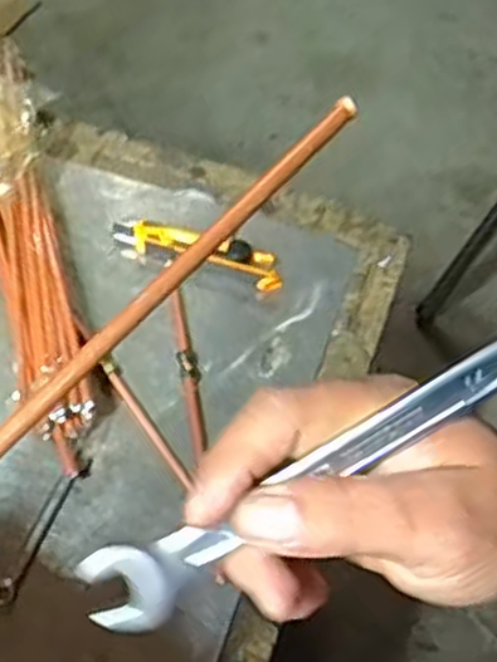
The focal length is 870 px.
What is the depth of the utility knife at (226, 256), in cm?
78.3
